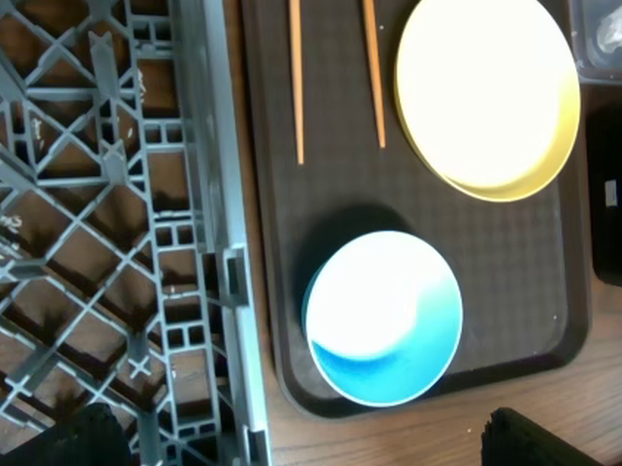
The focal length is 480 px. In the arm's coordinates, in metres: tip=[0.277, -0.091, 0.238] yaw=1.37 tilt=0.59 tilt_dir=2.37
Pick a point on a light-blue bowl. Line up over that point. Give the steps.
Light-blue bowl: at (381, 312)
Spot straight below the gripper: (178, 323)
Offset right in the image ~ 0.154 m
Offset up in the image ~ 0.005 m
Image right, in the arm's axes = (cos(yaw), sin(yaw)) = (cos(1.37), sin(1.37)) = (0.199, 0.980)
Image up, in the arm's axes = (-sin(yaw), cos(yaw)) = (-0.980, 0.199)
Move = offset right * image right + offset up * image up = 0.154 * (0.199, 0.980) + 0.005 * (-0.980, 0.199) = (0.026, 0.152) m
Target = tip + move = (0.277, -0.091) + (0.026, 0.152) = (0.303, 0.061) m
Length of the move = sqrt(0.026**2 + 0.152**2) = 0.154 m
Already lined up (within 0.02 m)? 0.154 >= 0.02, so no
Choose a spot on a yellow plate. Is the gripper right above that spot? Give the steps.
Yellow plate: at (485, 69)
Spot straight below the gripper: (178, 323)
Offset right in the image ~ 0.251 m
Offset up in the image ~ 0.211 m
Image right, in the arm's axes = (cos(yaw), sin(yaw)) = (cos(1.37), sin(1.37)) = (0.199, 0.980)
Image up, in the arm's axes = (-sin(yaw), cos(yaw)) = (-0.980, 0.199)
Move = offset right * image right + offset up * image up = 0.251 * (0.199, 0.980) + 0.211 * (-0.980, 0.199) = (-0.157, 0.288) m
Target = tip + move = (0.277, -0.091) + (-0.157, 0.288) = (0.120, 0.197) m
Length of the move = sqrt((-0.157)**2 + 0.288**2) = 0.328 m
Lined up (within 0.02 m)? 0.328 >= 0.02, so no
